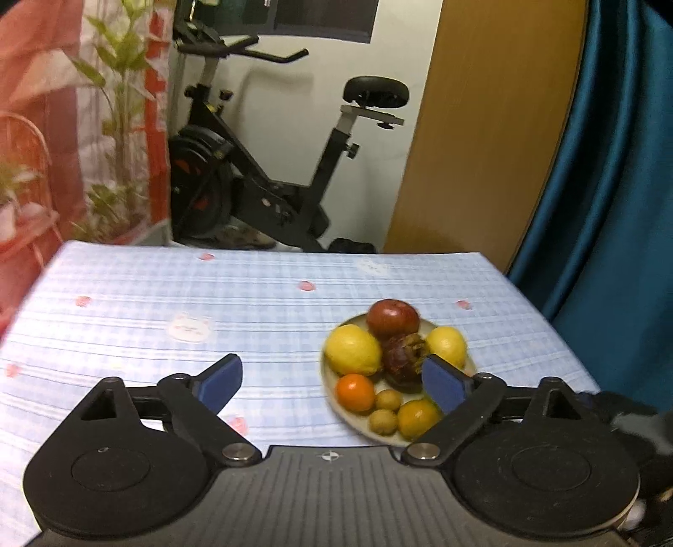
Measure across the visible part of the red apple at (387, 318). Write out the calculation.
Physical span ≈ 6.1 cm
Endpoints: (367, 324), (417, 311)
Span in pixels = √((417 - 367)² + (324 - 311)²) = 52 px
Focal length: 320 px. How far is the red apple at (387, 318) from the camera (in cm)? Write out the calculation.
Distance from the camera = focal length × physical span / span in pixels = 320 × 6.1 / 52 = 37.5 cm
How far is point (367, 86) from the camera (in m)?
0.75
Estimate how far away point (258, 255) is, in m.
0.51
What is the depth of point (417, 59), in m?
0.98
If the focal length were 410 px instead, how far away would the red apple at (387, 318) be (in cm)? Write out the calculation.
Distance from the camera = focal length × physical span / span in pixels = 410 × 6.1 / 52 = 48.1 cm
